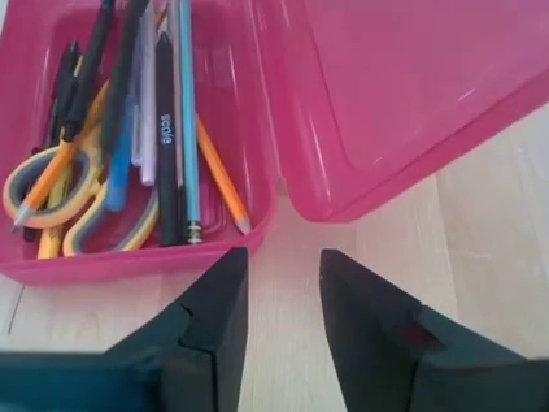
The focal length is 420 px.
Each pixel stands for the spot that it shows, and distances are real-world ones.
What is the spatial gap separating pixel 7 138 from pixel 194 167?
0.321ft

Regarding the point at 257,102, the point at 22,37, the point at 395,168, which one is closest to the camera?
the point at 395,168

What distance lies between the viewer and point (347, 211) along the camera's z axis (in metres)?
0.161

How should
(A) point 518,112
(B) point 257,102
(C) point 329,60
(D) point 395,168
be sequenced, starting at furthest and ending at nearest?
(B) point 257,102 → (C) point 329,60 → (D) point 395,168 → (A) point 518,112

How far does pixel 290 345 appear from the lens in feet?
0.626

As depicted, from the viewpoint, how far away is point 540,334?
0.660ft

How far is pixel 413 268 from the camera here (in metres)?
0.213

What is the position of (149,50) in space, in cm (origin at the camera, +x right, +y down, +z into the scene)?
(-7.2, -9.0, 23.9)

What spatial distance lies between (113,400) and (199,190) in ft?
0.629

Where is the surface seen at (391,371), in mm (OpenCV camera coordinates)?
(19, 27, 70)

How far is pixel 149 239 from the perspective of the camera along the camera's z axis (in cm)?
20.2

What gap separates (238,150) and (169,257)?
90 millimetres

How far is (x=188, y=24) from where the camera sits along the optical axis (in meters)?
0.259

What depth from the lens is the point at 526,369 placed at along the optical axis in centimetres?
4.4

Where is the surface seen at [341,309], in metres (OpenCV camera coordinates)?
(0.014, 0.022, 0.091)

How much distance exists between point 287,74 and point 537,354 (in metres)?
0.175

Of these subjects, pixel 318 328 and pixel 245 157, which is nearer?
pixel 318 328

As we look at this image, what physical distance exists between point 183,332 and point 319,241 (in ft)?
0.516

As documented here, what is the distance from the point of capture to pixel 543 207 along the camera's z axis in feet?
0.769

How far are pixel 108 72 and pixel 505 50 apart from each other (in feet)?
0.689

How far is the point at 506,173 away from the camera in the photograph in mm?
244

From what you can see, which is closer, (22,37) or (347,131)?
(347,131)

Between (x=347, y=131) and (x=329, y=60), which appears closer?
(x=347, y=131)
